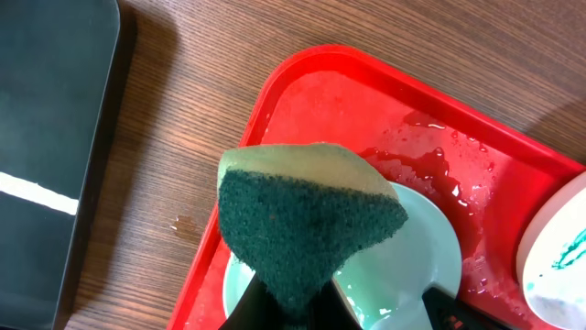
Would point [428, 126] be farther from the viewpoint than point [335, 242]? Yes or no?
yes

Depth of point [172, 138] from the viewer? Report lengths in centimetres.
~20.3 centimeters

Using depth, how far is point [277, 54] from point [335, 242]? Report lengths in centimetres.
~15.7 centimeters

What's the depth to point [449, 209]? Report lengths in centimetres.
~23.9 centimeters

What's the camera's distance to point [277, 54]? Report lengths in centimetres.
~19.4 centimeters

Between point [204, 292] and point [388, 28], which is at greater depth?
point [204, 292]

